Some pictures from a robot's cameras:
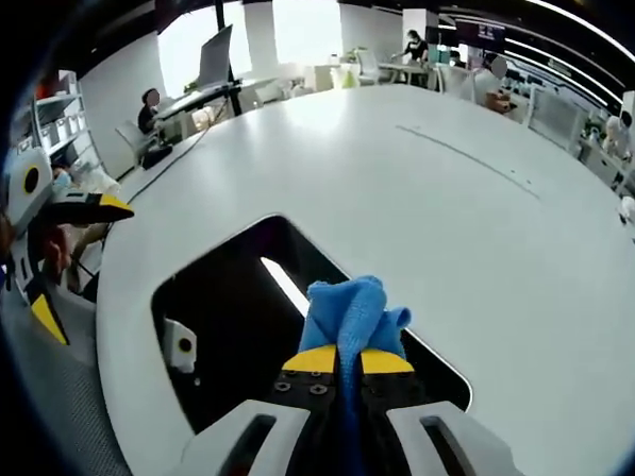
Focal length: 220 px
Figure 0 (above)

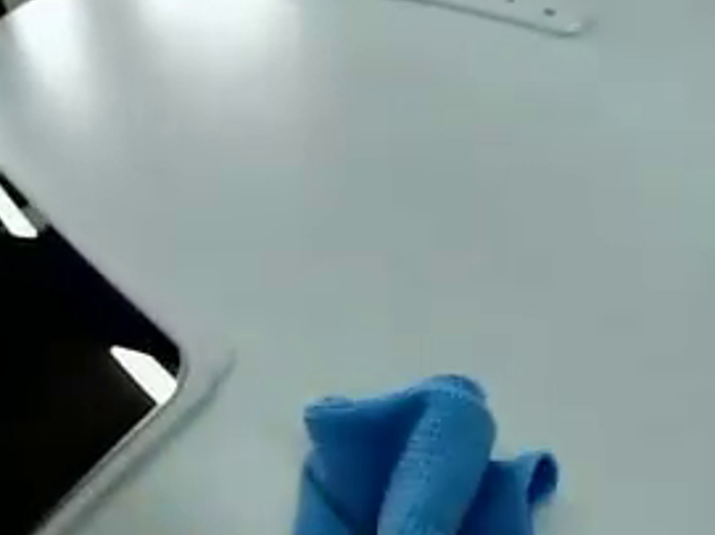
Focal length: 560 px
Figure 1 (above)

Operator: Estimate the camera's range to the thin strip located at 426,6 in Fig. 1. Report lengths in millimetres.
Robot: Depth: 369 millimetres.
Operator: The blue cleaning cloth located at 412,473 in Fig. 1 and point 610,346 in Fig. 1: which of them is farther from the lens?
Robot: That's point 610,346 in Fig. 1.
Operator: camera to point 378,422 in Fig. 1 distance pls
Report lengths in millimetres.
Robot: Point 378,422 in Fig. 1 sits about 118 millimetres away.
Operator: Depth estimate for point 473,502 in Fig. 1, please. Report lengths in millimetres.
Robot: I'd say 108 millimetres.
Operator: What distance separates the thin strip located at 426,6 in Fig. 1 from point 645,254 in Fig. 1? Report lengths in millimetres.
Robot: Close to 269 millimetres.
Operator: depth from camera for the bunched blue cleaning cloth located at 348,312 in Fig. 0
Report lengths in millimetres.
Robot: Close to 112 millimetres.
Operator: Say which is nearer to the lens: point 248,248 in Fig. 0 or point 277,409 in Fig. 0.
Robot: Point 277,409 in Fig. 0 is the nearer one.
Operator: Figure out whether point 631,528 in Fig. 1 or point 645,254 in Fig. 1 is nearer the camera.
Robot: Looks like point 631,528 in Fig. 1.
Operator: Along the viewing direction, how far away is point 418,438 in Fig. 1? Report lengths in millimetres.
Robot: 113 millimetres.
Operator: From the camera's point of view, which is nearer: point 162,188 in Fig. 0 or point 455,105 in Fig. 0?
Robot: Point 162,188 in Fig. 0 is closer.
